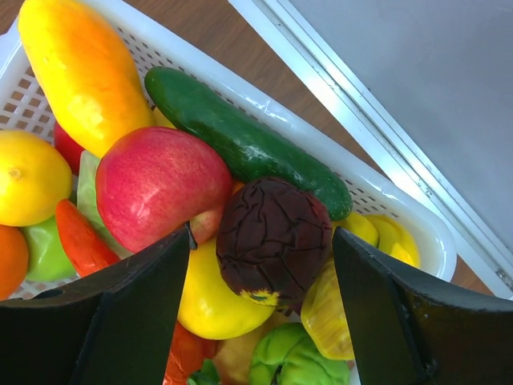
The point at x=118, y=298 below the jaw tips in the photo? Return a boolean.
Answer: True.
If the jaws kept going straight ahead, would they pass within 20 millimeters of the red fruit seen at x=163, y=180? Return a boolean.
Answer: False
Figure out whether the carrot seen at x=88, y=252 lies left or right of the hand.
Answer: Left.
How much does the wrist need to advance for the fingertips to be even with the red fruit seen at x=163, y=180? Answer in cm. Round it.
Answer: About 3 centimeters.
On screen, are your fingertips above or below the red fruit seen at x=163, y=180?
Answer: Below.
